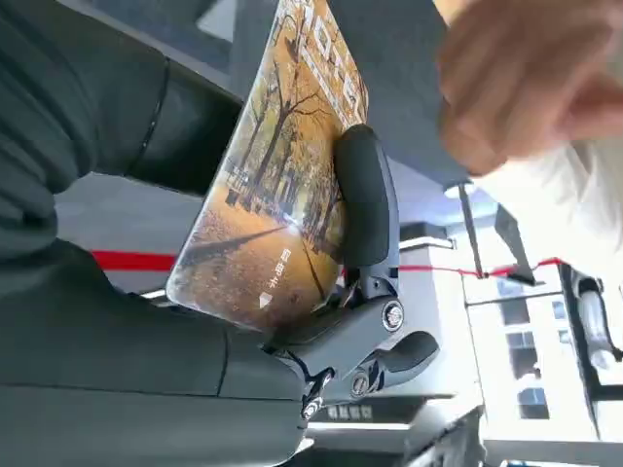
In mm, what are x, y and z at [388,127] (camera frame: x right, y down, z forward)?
(457, -616, 2432)

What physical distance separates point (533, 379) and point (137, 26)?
541.1cm

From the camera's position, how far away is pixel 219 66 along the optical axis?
170.1 cm

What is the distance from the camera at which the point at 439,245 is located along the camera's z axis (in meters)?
5.243

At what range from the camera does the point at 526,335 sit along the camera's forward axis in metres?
5.013

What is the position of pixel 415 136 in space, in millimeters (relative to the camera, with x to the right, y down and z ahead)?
(656, -609, 2603)

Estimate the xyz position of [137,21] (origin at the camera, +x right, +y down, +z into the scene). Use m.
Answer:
(-0.563, -0.693, 1.429)

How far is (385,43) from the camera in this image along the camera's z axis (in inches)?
65.43

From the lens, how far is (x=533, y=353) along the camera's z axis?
194.88 inches

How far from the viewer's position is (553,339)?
486.7 cm

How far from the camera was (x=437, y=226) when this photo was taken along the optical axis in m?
5.360

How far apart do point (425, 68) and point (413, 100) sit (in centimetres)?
28.9

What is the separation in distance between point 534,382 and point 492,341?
0.683m

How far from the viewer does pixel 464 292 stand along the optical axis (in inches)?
212.92

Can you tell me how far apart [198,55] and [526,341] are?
16.465 feet

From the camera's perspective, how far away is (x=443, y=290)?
17.207 feet
